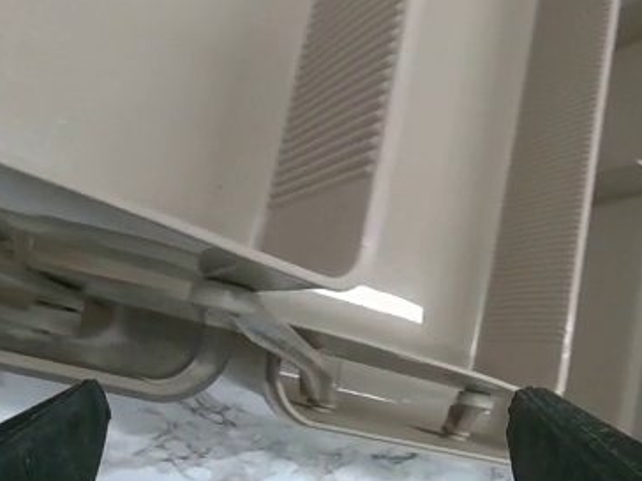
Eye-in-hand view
i need the depth for point (639,199)
Reply in plain English.

Maybe 40.1 cm.

Depth estimate for point (196,353), please. Reply in plain English.

It's about 33.0 cm away.

Quick one: point (591,71) nearer the lens than point (171,342)?

Yes

How far is point (258,466) from where the picture was taken? Reply in plain English.

Somewhere near 34.3 cm.

Judging from the image, how far is point (591,71) from point (253,363)? Reply in plain English.

About 20.4 cm.

distance camera point (253,363)
Reply in plain English.

34.8 cm from the camera.

Tell me the distance from the camera to point (126,414). Reply in plain English.

31.6 cm.

